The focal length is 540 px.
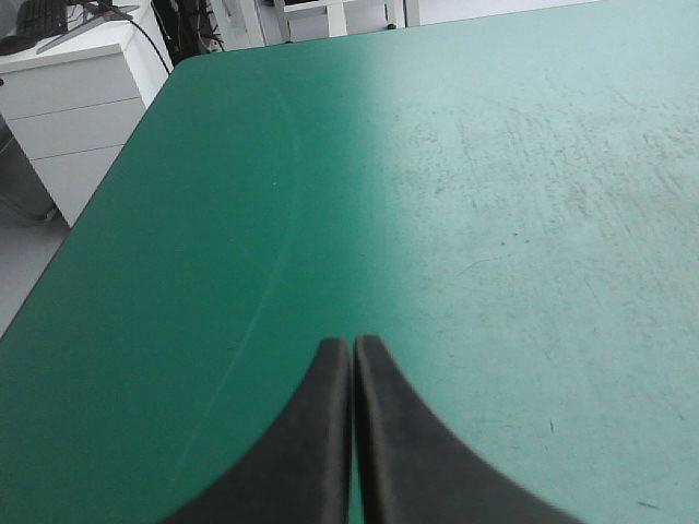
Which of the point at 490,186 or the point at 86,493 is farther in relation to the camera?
the point at 490,186

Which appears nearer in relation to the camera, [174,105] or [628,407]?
[628,407]

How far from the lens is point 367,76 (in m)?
0.620

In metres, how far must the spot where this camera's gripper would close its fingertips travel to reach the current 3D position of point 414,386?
0.199

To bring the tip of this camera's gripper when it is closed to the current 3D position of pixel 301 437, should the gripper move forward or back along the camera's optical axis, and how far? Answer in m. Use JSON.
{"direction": "back", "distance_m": 0.042}

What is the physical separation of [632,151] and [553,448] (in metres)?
0.277

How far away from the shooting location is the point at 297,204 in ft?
1.490

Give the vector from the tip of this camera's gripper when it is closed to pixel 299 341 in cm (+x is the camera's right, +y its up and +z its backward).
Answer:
(-3.1, -3.6, -22.4)

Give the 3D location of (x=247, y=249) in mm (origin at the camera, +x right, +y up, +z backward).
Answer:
(-76, -11, -420)

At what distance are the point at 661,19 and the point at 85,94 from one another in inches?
59.05

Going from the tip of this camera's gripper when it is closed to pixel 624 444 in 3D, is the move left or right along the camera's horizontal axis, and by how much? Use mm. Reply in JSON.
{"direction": "right", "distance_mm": 135}

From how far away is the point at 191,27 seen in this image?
2.176 meters

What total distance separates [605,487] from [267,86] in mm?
528

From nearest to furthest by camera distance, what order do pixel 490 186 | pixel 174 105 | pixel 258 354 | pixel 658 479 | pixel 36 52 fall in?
pixel 658 479 < pixel 258 354 < pixel 490 186 < pixel 174 105 < pixel 36 52

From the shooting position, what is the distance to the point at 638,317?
321mm

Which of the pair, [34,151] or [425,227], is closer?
[425,227]

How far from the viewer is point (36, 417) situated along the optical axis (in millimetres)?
330

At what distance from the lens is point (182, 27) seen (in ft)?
7.125

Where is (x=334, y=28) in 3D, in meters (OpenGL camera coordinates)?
(-0.047, 0.921, -2.417)

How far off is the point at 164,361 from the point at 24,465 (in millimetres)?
90

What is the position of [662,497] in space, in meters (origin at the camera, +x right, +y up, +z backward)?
(0.144, -0.119, -0.247)

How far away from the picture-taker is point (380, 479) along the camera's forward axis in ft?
0.222

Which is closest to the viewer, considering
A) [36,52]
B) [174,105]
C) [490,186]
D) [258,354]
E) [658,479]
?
[658,479]

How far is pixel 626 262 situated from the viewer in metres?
0.355

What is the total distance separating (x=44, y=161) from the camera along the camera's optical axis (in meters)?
1.725

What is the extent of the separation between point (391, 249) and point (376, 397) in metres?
0.308

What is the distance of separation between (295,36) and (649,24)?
2124 millimetres
